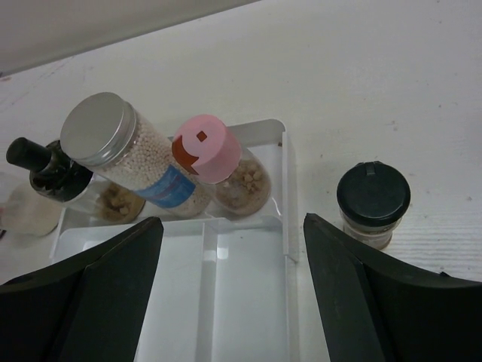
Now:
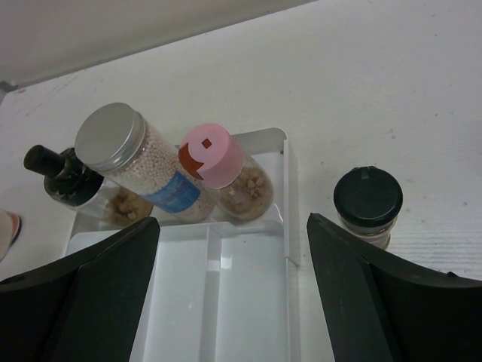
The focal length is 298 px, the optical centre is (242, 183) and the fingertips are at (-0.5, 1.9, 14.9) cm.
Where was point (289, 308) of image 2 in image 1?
[288, 307]
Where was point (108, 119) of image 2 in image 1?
[96, 110]
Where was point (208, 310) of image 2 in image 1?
[205, 307]
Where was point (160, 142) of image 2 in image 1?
[152, 134]
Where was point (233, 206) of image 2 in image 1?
[229, 200]
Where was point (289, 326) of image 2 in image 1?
[288, 325]
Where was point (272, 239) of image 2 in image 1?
[270, 235]
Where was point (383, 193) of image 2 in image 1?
[390, 191]
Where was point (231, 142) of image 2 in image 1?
[227, 135]
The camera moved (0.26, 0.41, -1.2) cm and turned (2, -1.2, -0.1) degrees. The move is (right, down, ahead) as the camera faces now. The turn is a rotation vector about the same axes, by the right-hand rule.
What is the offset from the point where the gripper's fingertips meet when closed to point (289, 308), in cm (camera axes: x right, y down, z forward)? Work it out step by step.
In image 1: (288, 307)
Lens distortion: small
Without the rotation = (288, 307) rotated by (-2, 1.2, 0.1) degrees = (295, 320)
Disparity in y = 320 - 308 = 12 px
Pixels from centre = 320 - 183 = 137 px
Depth = (focal length * move down - pixels from centre * move ahead) / disparity = (298 * 0.41 - 137 * (-1.2)) / 12 = (122.18 - (-164.4)) / 12 = 286.58 / 12 = 23.9 cm
Right of the camera = (x - centre x) * depth / focal length = (289 - 242) * 23.9 / 298 = 3.8 cm
Down from the camera = (y - centre y) * depth / focal length = (308 - 183) * 23.9 / 298 = 10.0 cm
From the fingertips = (right, down, depth) - fingertips = (3.8, 10.0, 23.9) - (-0.5, 1.9, 14.9) = (4.3, 8.1, 9.0) cm
Between the fingers? no
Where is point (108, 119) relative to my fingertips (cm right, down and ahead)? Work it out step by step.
In image 1: (96, 110)
Lens distortion: small
Without the rotation = (96, 110) rotated by (-2, 1.2, 0.1) degrees = (105, 121)
Disparity in x = 105 - 108 = -3 px, too small to triangulate
Depth by eye: about 23.1 cm
Right of the camera = (x - centre x) * depth / focal length = (108 - 242) * 23.1 / 298 = -10.4 cm
Down from the camera = (y - centre y) * depth / focal length = (119 - 183) * 23.1 / 298 = -5.0 cm
From the fingertips = (right, down, depth) - fingertips = (-10.4, -5.0, 23.1) - (-0.5, 1.9, 14.9) = (-9.9, -6.9, 8.2) cm
Between the fingers? no
